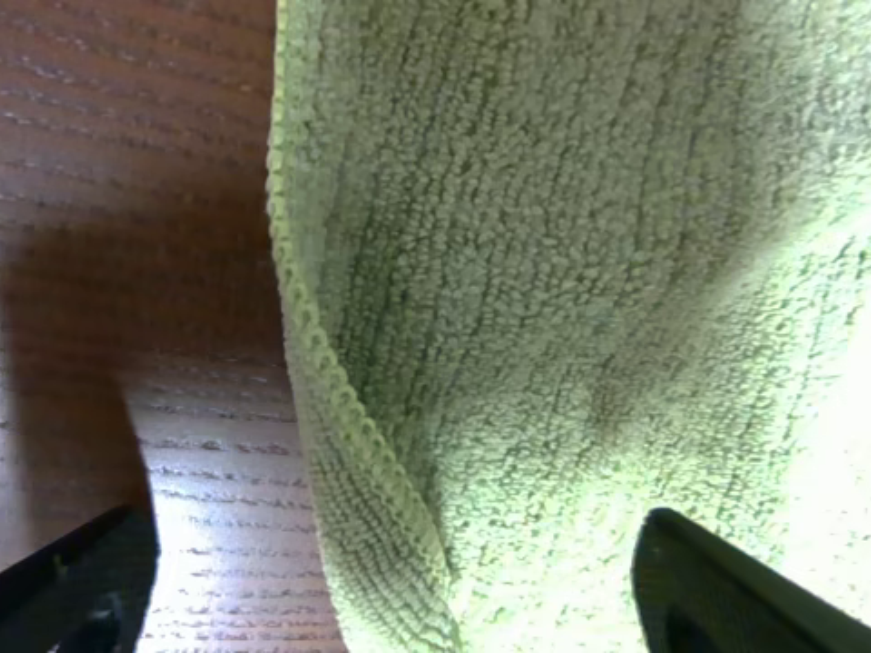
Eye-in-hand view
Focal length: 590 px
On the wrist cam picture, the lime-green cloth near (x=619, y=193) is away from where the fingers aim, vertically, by 1.9 inches up.
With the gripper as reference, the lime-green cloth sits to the right.
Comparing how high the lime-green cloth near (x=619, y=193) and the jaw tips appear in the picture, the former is higher.
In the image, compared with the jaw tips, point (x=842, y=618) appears lower.
